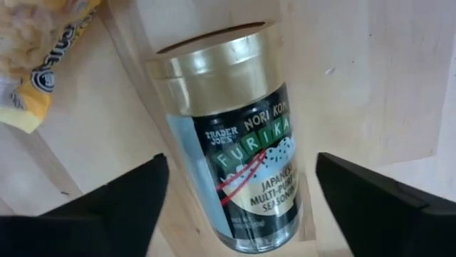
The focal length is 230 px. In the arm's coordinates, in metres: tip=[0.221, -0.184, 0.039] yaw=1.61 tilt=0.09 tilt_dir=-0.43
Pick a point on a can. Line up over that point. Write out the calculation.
Can: pixel (216, 73)
Going straight down, the gripper lands at: (248, 166)
Error right in the picture ≈ -0.014 m
Error up in the picture ≈ 0.046 m
Picture right, in the arm's axes = (cos(yaw), sin(yaw)) = (cos(1.61), sin(1.61)) = (-0.039, 0.999)
Picture up, in the arm's axes = (-sin(yaw), cos(yaw)) = (-0.999, -0.039)
Move = error right × picture right + error up × picture up = -0.014 × (-0.039, 0.999) + 0.046 × (-0.999, -0.039) = (-0.045, -0.016) m
Target = tip + move = (0.221, -0.184) + (-0.045, -0.016) = (0.176, -0.200) m
Distance to move = √((-0.045)² + (-0.016)²) = 0.048 m
Lined up already (within 0.02 m)? 0.048 ≥ 0.02, so no
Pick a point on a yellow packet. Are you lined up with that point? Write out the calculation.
Yellow packet: pixel (26, 98)
Going straight down, the gripper lands at: (248, 166)
Error right in the picture ≈ -0.122 m
Error up in the picture ≈ 0.024 m
Picture right, in the arm's axes = (cos(yaw), sin(yaw)) = (cos(1.61), sin(1.61)) = (-0.039, 0.999)
Picture up, in the arm's axes = (-sin(yaw), cos(yaw)) = (-0.999, -0.039)
Move = error right × picture right + error up × picture up = -0.122 × (-0.039, 0.999) + 0.024 × (-0.999, -0.039) = (-0.019, -0.123) m
Target = tip + move = (0.221, -0.184) + (-0.019, -0.123) = (0.202, -0.307) m
Distance to move = √((-0.019)² + (-0.123)²) = 0.124 m
Lined up (within 0.02 m)? 0.124 ≥ 0.02, so no
